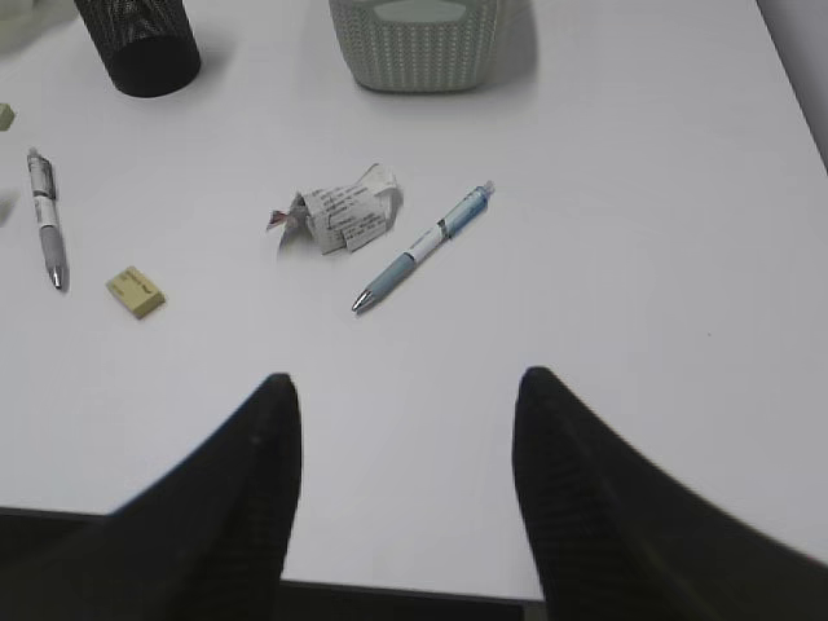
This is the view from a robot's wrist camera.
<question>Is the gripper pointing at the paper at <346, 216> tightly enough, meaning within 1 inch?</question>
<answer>no</answer>
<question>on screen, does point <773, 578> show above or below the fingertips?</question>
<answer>below</answer>
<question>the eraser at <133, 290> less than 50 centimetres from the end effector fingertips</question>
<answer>yes</answer>
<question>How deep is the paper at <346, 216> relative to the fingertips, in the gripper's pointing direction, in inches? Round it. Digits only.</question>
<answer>12</answer>
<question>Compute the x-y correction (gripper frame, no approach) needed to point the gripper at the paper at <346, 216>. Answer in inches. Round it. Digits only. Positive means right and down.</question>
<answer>(-1, 2)</answer>
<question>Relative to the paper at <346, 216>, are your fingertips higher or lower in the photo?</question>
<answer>lower</answer>
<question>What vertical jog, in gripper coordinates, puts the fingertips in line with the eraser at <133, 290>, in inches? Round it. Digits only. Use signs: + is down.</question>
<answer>4</answer>
